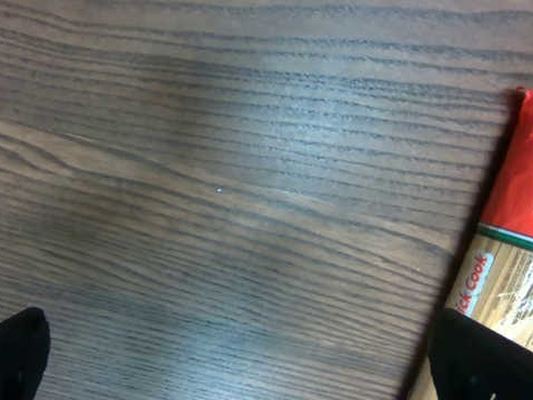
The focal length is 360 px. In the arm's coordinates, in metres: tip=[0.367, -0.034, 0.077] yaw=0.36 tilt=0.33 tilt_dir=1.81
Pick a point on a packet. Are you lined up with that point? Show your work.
Packet: at (519, 290)
Spot straight below the gripper: (225, 246)
Error right in the image ≈ 0.136 m
Error up in the image ≈ -0.016 m
Image right, in the arm's axes = (cos(yaw), sin(yaw)) = (cos(0.36), sin(0.36)) = (0.936, 0.352)
Image up, in the arm's axes = (-sin(yaw), cos(yaw)) = (-0.352, 0.936)
Move = error right · image right + error up · image up = 0.136 · (0.936, 0.352) + (-0.016) · (-0.352, 0.936) = (0.133, 0.033) m
Target = tip + move = (0.367, -0.034) + (0.133, 0.033) = (0.500, -0.001) m
Distance to move = √(0.133² + 0.033²) = 0.137 m
Lined up (within 0.02 m)? 0.137 ≥ 0.02, so no
